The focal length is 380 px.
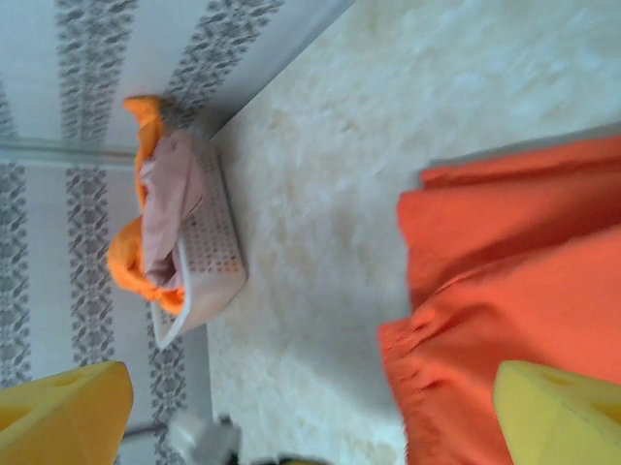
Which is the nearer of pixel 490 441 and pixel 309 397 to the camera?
pixel 490 441

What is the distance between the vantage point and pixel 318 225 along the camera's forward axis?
1.379ft

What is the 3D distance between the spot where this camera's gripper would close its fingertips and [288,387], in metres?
0.432

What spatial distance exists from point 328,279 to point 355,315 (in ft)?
0.179

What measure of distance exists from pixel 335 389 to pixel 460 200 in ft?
0.846

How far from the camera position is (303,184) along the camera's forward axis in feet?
1.458

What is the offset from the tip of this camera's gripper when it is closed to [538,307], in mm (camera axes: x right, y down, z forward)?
(115, 1, 99)

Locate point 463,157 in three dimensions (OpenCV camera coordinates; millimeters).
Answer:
(107, -55, 265)

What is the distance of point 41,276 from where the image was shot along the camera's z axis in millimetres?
698

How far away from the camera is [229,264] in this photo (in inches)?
22.42

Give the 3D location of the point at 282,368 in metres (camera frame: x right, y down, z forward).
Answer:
(-0.037, 0.175, 0.505)

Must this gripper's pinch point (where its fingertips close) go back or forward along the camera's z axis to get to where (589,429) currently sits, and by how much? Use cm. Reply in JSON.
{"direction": "back", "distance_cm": 2.9}

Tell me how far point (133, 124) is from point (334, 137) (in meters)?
0.453

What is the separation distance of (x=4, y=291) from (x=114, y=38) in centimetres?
51.0

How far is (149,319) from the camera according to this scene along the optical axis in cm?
78.8

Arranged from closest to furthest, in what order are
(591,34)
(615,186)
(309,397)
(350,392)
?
(615,186), (591,34), (350,392), (309,397)

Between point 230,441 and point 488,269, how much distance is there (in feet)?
0.630

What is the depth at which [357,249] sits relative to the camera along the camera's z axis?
0.367 metres

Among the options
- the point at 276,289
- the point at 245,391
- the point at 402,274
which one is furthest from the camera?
the point at 245,391

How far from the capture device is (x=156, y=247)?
494 millimetres

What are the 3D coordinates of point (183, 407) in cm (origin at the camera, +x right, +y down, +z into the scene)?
(-26.9, 36.3, 80.4)

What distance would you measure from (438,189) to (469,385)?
0.414ft

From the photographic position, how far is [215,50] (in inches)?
18.65

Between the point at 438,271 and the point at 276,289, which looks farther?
the point at 276,289

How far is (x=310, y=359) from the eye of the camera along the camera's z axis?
44.5 cm

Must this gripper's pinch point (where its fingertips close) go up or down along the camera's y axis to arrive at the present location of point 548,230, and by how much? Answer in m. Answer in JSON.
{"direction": "up", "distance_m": 0.039}

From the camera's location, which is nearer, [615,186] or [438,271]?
[615,186]
